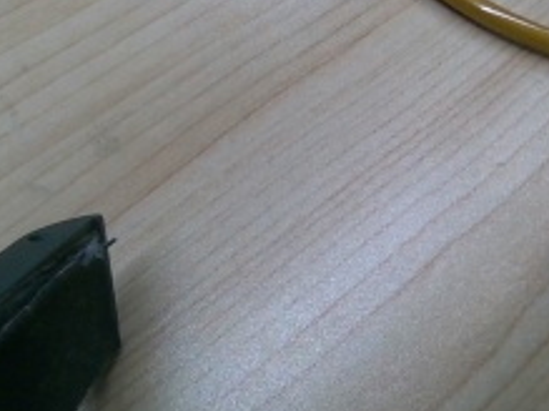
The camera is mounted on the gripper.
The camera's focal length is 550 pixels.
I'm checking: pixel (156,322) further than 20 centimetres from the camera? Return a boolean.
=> false
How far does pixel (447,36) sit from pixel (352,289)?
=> roughly 6.6 centimetres
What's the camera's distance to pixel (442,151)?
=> roughly 11.2 centimetres
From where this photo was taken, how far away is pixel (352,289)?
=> roughly 10.1 centimetres
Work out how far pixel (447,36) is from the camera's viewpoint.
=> roughly 12.5 centimetres
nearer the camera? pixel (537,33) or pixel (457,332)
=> pixel (457,332)
